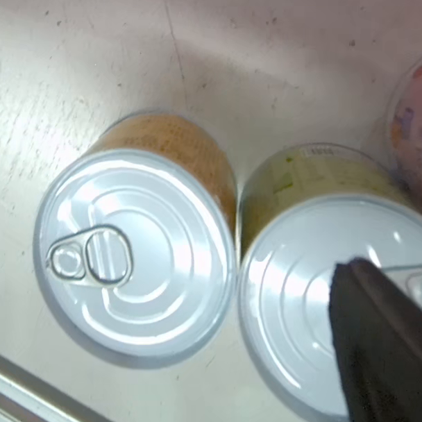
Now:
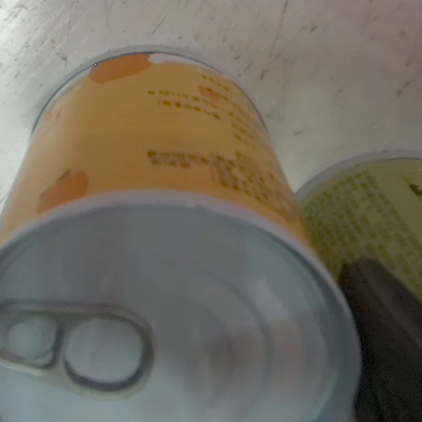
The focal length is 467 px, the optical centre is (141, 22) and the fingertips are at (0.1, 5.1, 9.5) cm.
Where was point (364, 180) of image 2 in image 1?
[266, 166]
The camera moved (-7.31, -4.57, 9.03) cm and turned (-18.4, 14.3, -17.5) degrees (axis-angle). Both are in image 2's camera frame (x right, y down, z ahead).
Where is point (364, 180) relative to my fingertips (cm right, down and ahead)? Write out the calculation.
Match in image 1: (266, 166)
Lens distortion: small
Without the rotation = (266, 166) rotated by (18.4, -14.3, 17.5) degrees = (121, 23)
Disparity in x = 121 - 364 = -243 px
Pixels from centre = 121 - 141 = -20 px
Depth = (focal length * move right - pixels from centre * move ahead) / disparity = (467 * (-7.31) - (-20) * 9.03) / (-243) = (-3413.77 - (-180.6)) / (-243) = -3233.17 / (-243) = 13.3 cm
Right of the camera: about 6.4 cm
Down from the camera: about 4.2 cm
Offset = (right, down, depth) - fingertips = (6.4, 4.2, 13.3) - (0.1, 5.1, 9.5) = (6.3, -0.9, 3.8) cm
Between the fingers? no
